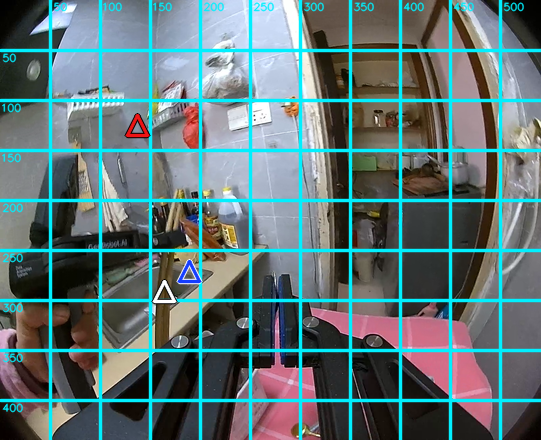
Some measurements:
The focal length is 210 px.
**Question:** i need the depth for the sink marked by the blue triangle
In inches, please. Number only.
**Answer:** 27.6

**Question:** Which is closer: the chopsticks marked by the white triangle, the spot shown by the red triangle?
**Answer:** chopsticks marked by the white triangle

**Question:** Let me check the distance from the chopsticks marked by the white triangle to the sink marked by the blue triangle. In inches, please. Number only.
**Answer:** 22.6

